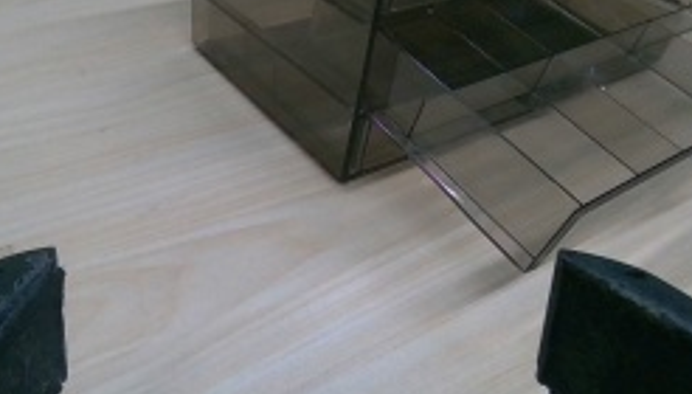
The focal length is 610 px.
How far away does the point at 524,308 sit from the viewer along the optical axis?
23.5 centimetres

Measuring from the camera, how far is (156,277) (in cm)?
21.3

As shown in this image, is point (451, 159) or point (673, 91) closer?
point (451, 159)

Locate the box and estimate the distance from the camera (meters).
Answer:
[316, 32], 0.254 meters

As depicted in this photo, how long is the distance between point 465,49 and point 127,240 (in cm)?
16.2

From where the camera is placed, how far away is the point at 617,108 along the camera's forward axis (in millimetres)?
355

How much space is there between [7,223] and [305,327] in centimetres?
12.2

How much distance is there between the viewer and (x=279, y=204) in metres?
0.254

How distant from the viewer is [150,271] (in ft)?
0.705

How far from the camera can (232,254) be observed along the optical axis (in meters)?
0.228

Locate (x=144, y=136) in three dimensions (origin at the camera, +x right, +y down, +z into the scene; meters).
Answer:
(-0.092, -0.028, 0.272)

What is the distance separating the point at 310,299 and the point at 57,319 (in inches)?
5.44

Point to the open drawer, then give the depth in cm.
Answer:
(583, 139), 32.7 cm

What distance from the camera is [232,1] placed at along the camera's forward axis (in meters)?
0.293

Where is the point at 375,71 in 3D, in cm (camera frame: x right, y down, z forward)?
(1.0, -4.7, 23.9)

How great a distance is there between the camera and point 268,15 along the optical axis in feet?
0.901

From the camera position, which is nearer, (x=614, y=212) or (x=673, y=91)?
(x=614, y=212)

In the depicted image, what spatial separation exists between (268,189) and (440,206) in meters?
0.073

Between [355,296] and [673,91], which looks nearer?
[355,296]
